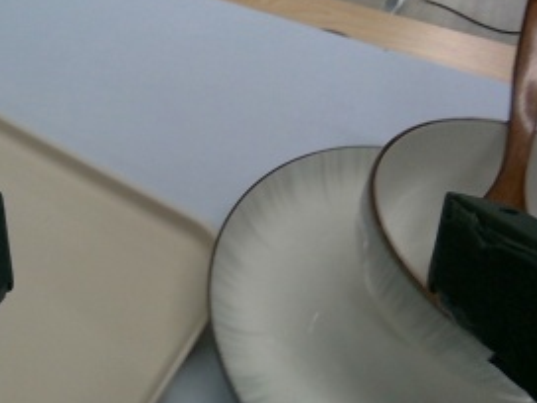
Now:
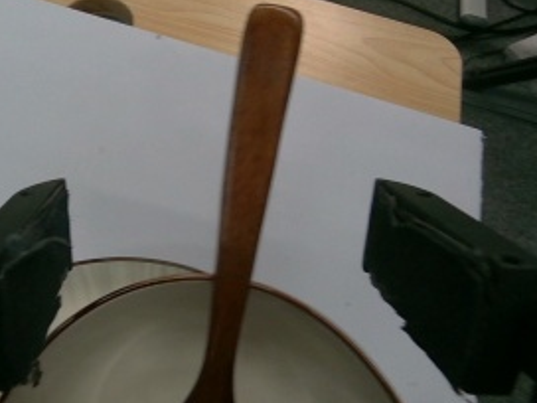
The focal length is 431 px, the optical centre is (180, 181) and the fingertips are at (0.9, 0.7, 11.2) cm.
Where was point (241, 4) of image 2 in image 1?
[428, 39]
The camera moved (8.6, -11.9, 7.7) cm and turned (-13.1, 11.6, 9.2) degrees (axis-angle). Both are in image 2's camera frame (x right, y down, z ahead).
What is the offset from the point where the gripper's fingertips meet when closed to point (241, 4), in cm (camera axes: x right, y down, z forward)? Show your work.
In image 1: (428, 39)
Lens distortion: small
Corrected for the turn = (428, 39) rotated by (13.1, -11.6, -9.2) degrees = (310, -96)
Parallax in y = -96 − 4 = -100 px
Pixels from centre = -96 − 181 = -277 px
Depth = (focal length × move down − pixels from centre × move ahead) / parallax = (431 × (-11.9) − (-277) × 7.7) / (-100) = (-5128.9 − (-2132.9)) / (-100) = -2996 / (-100) = 30.0 cm
Right of the camera = (x − centre x) × depth / focal length = (241 − 180) × 30.0 / 431 = 4.2 cm
Down from the camera = (y − centre y) × depth / focal length = (4 − 181) × 30.0 / 431 = -12.3 cm
From the fingertips = (right, down, depth) − fingertips = (4.2, -12.3, 30.0) − (0.9, 0.7, 11.2) = (3.3, -13.0, 18.8) cm
Would the fingertips close on that exact spot? no
